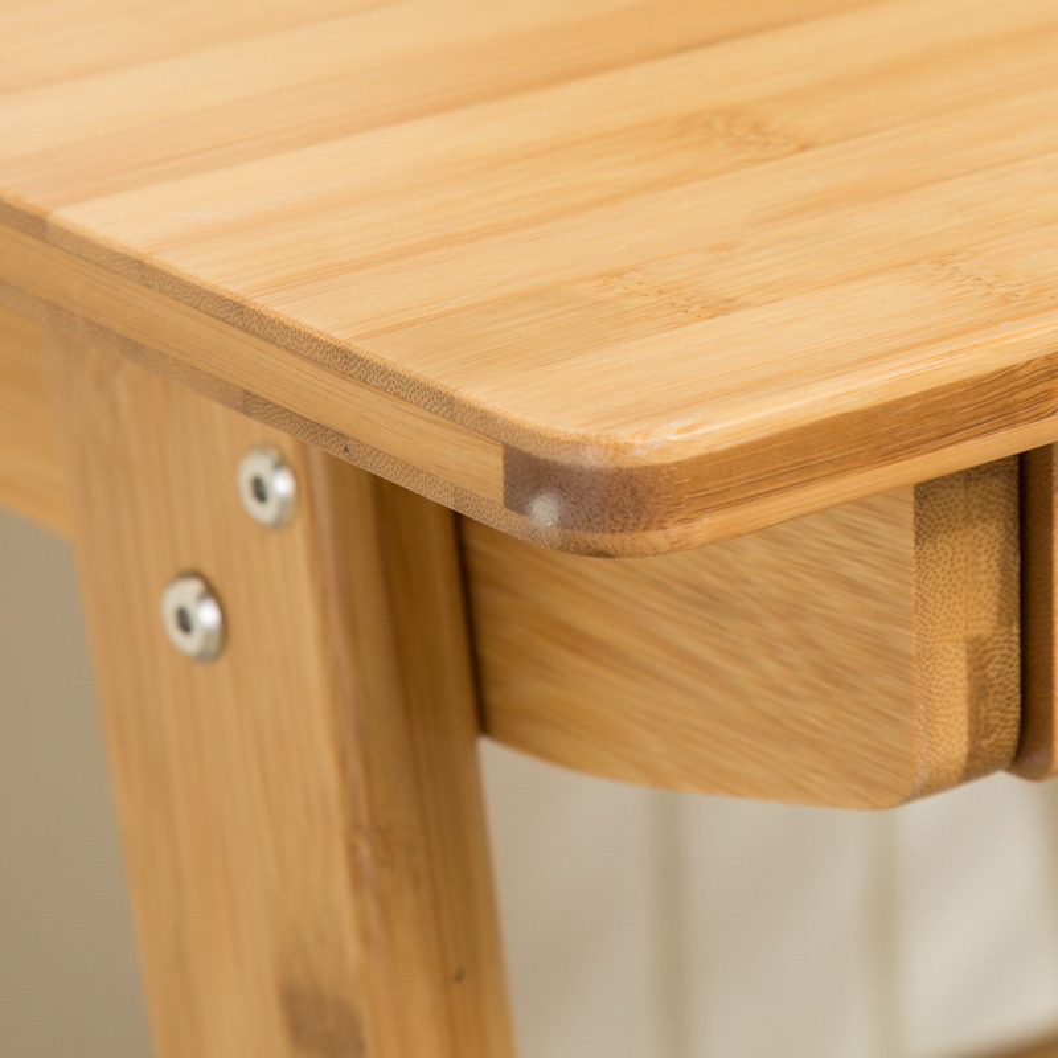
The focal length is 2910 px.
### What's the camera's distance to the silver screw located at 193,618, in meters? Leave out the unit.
0.393

